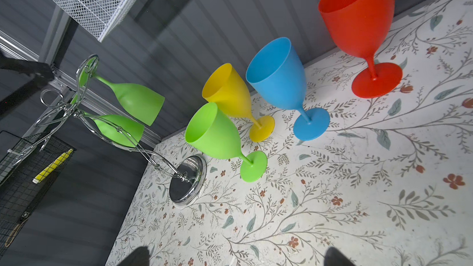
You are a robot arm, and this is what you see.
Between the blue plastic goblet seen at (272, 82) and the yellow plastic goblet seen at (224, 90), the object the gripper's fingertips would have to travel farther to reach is the yellow plastic goblet.
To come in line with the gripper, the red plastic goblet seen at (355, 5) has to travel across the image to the left.
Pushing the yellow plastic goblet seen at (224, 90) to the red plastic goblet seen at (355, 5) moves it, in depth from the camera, closer
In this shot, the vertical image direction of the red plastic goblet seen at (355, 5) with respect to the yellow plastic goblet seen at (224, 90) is up.
